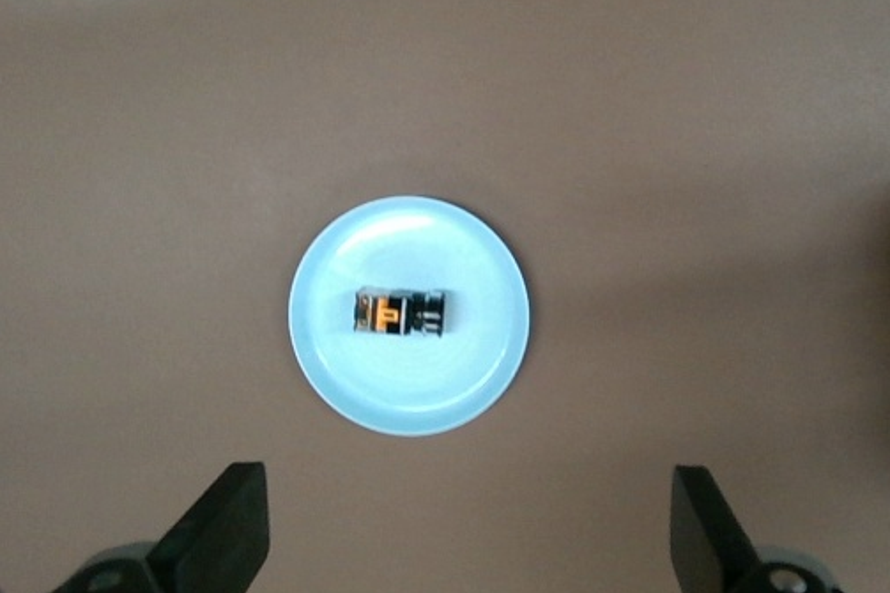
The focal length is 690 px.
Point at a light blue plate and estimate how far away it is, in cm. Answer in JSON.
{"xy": [414, 385], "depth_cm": 54.4}
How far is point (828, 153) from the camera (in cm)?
53.5
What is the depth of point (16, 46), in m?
0.53
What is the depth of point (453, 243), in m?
0.53
